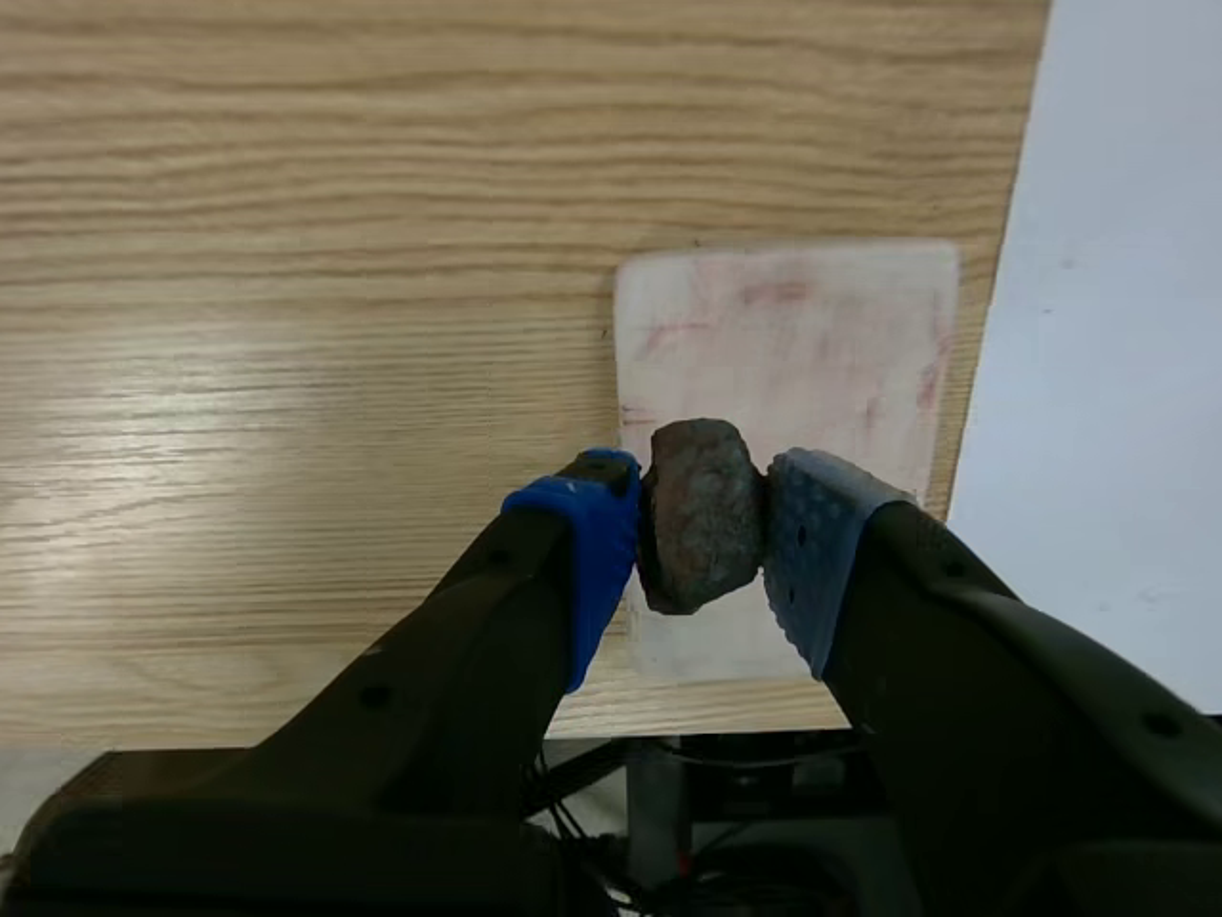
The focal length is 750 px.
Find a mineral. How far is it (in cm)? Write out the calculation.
Position in the image: (701, 501)
Edges: (699, 607), (705, 418)
Size in pixels = √((705 − 699)² + (607 − 418)²) = 189 px
True size ≈ 3.3 cm
Depth = focal length × true size ÷ size in pixels = 750 × 3.3 ÷ 189 = 13.1 cm
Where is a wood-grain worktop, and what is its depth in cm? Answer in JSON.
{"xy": [285, 247], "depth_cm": 13.9}
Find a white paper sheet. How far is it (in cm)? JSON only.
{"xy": [1125, 287], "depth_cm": 14.7}
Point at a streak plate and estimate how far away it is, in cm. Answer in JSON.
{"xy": [800, 354], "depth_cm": 13.9}
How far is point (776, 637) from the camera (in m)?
0.172
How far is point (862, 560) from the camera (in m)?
0.109
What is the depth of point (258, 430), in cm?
15.7
